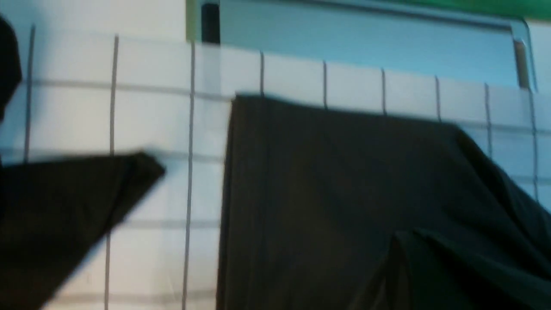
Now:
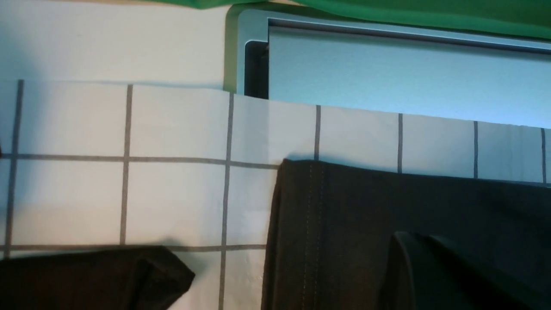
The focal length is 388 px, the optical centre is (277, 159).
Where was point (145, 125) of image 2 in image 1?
[128, 63]
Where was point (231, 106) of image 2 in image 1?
[193, 52]
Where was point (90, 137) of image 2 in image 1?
[86, 72]
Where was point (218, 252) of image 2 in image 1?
[185, 160]
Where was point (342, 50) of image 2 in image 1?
[280, 13]
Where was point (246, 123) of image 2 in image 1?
[206, 66]
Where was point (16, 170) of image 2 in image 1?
[31, 94]
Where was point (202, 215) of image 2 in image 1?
[173, 132]
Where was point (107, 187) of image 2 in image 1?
[100, 109]
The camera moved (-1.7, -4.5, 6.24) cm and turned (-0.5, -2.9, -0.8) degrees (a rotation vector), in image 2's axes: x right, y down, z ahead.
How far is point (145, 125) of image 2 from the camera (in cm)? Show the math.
Same point in image 1: (128, 63)
Lens distortion: small
Corrected for the turn = (128, 63) rotated by (0.5, 2.9, 0.8) degrees = (151, 59)
Disparity in y = 59 - 125 = -66 px
Pixels from centre = 59 - 159 = -100 px
Depth = (focal length * move down - pixels from centre * move ahead) / disparity = (388 * (-4.5) - (-100) * 6.24) / (-66) = (-1746 - (-624)) / (-66) = -1122 / (-66) = 17.0 cm
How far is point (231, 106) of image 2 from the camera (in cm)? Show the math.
Same point in image 1: (193, 52)
Lens distortion: small
Corrected for the turn = (193, 52) rotated by (0.5, 2.9, 0.8) degrees = (215, 48)
Disparity in y = 48 - 106 = -58 px
Pixels from centre = 48 - 159 = -111 px
Depth = (focal length * move down - pixels from centre * move ahead) / disparity = (388 * (-4.5) - (-111) * 6.24) / (-58) = (-1746 - (-692.64)) / (-58) = -1053.36 / (-58) = 18.2 cm
